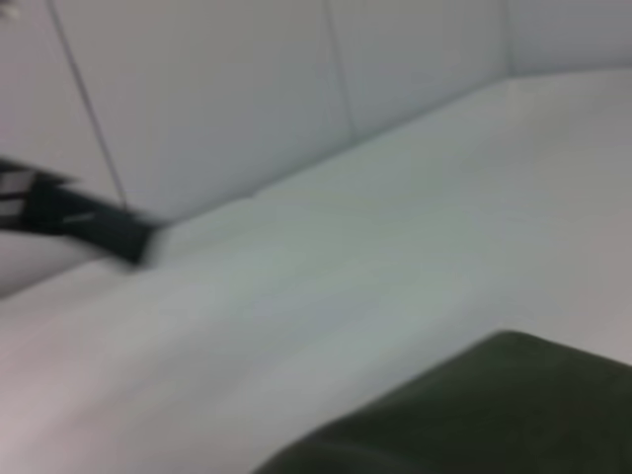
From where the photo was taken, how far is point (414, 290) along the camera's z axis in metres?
0.43

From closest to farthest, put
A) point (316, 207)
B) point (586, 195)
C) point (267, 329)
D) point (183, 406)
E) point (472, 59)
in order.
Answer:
point (183, 406) → point (267, 329) → point (586, 195) → point (316, 207) → point (472, 59)

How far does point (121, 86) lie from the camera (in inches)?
28.75

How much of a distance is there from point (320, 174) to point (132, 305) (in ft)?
1.15

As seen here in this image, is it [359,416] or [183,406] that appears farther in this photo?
[183,406]

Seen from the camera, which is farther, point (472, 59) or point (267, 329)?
point (472, 59)

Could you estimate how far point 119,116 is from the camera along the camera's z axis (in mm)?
735

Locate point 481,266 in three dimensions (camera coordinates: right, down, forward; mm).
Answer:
(117, 20, 439)

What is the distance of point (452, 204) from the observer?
1.873 feet

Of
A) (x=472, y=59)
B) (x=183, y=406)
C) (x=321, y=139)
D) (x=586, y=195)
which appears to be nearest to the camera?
(x=183, y=406)

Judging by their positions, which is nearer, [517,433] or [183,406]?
[517,433]

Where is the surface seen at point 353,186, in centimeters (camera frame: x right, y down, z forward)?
(3.8, -6.4, 72.0)

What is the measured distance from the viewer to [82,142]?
0.72 meters

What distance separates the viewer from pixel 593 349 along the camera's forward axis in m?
0.32

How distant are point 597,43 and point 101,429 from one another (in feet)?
3.05

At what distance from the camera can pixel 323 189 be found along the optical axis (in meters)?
0.74

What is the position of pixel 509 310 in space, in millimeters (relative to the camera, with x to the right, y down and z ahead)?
(116, 45, 373)

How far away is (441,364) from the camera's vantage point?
1.098 ft

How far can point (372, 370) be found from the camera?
1.135 ft

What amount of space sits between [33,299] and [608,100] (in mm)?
731

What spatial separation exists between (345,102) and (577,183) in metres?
0.47

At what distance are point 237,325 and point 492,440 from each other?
22.6 cm

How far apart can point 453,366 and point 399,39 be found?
2.493 feet
